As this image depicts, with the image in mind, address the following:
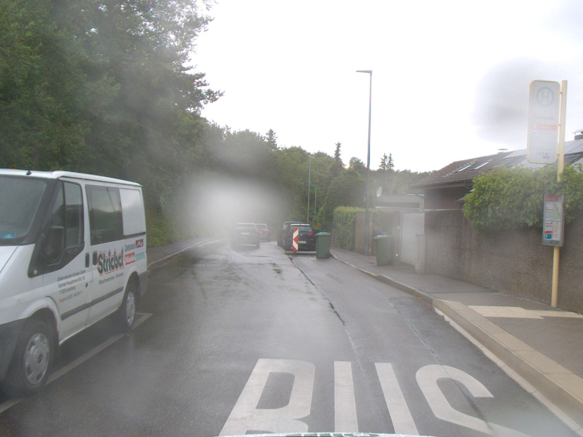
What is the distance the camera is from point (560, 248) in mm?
9859

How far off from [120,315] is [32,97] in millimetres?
5348

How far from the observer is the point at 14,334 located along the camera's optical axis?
473 centimetres

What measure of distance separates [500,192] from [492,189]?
0.17 meters

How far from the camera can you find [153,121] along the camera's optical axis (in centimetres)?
2484

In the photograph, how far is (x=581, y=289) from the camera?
31.1 ft

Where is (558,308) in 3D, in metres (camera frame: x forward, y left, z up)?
(9.50, -4.34, -1.40)

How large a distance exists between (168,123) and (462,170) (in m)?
21.6

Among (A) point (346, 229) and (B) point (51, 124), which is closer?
(B) point (51, 124)

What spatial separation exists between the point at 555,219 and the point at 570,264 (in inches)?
30.1

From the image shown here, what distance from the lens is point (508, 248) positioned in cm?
1224

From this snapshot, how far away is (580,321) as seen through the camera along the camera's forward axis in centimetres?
843

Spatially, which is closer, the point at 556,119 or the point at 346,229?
the point at 556,119

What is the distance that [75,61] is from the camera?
11207 mm

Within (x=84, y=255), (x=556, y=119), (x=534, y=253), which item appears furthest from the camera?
(x=534, y=253)

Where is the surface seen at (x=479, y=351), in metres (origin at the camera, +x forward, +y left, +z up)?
(7.12, -2.28, -1.54)

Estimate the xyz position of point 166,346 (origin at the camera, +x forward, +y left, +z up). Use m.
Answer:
(7.22, 1.53, -1.50)

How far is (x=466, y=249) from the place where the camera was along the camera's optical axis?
1461 cm

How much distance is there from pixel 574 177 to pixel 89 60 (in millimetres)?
9112

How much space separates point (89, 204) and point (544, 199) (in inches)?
302

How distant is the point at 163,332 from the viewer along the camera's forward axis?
806 centimetres

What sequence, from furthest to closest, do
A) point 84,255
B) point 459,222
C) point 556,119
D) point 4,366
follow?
1. point 459,222
2. point 556,119
3. point 84,255
4. point 4,366

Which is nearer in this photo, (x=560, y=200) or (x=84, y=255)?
(x=84, y=255)
